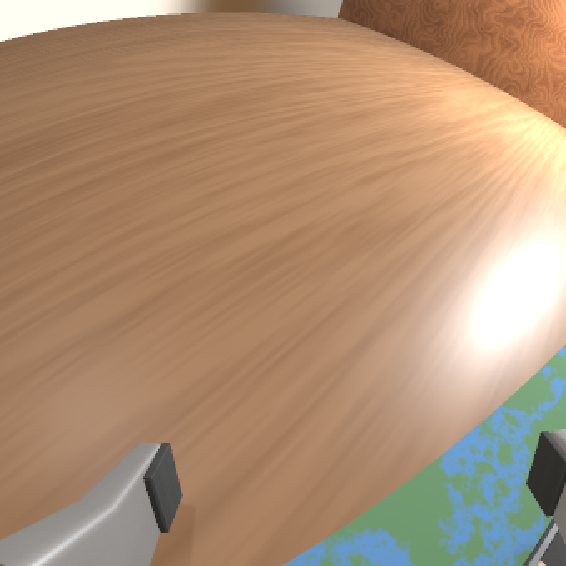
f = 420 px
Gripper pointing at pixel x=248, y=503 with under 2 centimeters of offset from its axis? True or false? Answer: false
